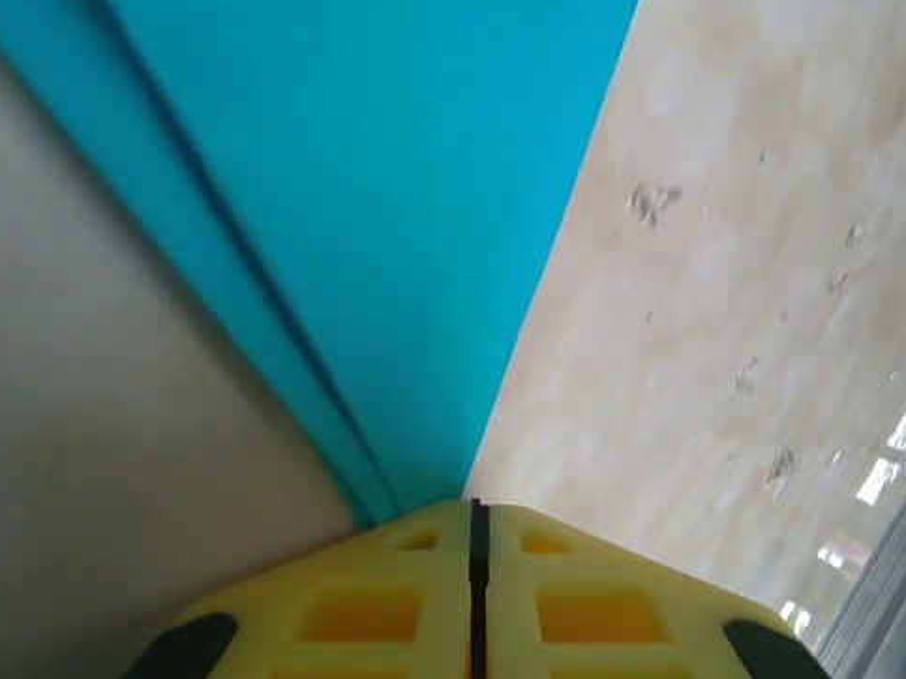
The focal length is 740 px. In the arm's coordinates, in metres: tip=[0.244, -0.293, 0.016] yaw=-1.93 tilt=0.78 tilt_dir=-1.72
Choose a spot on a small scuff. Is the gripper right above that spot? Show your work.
Small scuff: pixel (648, 201)
Spot straight below the gripper: (464, 530)
Error right in the image ≈ 0.033 m
Error up in the image ≈ 0.039 m
Image right, in the arm's axes = (cos(yaw), sin(yaw)) = (cos(-1.93), sin(-1.93)) = (-0.352, -0.936)
Image up, in the arm's axes = (-sin(yaw), cos(yaw)) = (0.936, -0.352)
Move = error right × image right + error up × image up = 0.033 × (-0.352, -0.936) + 0.039 × (0.936, -0.352) = (0.025, -0.045) m
New position = tip + move = (0.244, -0.293) + (0.025, -0.045) = (0.269, -0.338) m
Length of the move = √(0.025² + (-0.045)²) = 0.051 m
Lined up (within 0.02 m)? 0.051 ≥ 0.02, so no
